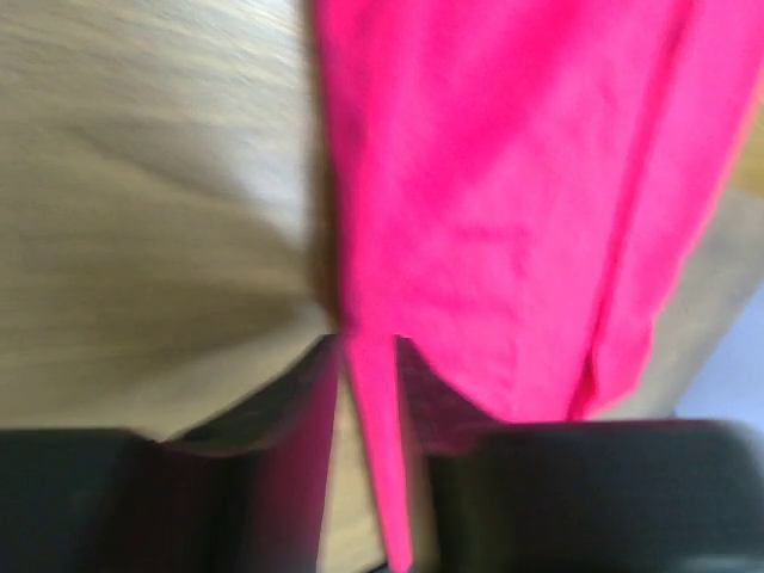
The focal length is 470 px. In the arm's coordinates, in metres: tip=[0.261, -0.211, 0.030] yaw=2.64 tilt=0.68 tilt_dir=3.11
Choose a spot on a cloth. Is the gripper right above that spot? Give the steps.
Cloth: pixel (531, 152)
Spot straight below the gripper: (330, 309)
Offset right in the picture ≈ 0.090 m
Offset up in the picture ≈ 0.040 m
Picture right, in the arm's axes = (cos(yaw), sin(yaw)) = (cos(2.64), sin(2.64)) = (-0.877, 0.481)
Picture up, in the arm's axes = (-sin(yaw), cos(yaw)) = (-0.481, -0.877)
Move = offset right · picture right + offset up · picture up = 0.090 · (-0.877, 0.481) + 0.040 · (-0.481, -0.877) = (-0.098, 0.008) m
Target = tip + move = (0.261, -0.211) + (-0.098, 0.008) = (0.163, -0.203) m
Length of the move = √((-0.098)² + 0.008²) = 0.098 m
Lined up (within 0.02 m)? 0.098 ≥ 0.02, so no
